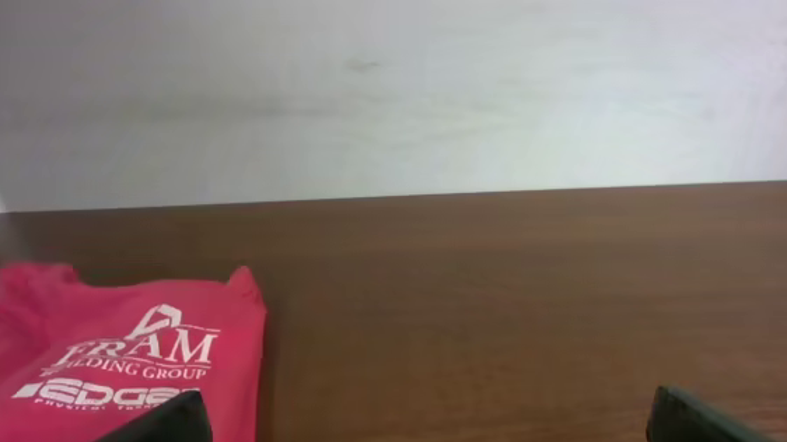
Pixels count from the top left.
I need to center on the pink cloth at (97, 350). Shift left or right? left
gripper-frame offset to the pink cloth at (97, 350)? left by 0.223m / down by 0.118m / forward by 0.169m
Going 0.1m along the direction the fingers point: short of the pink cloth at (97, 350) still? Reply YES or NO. YES
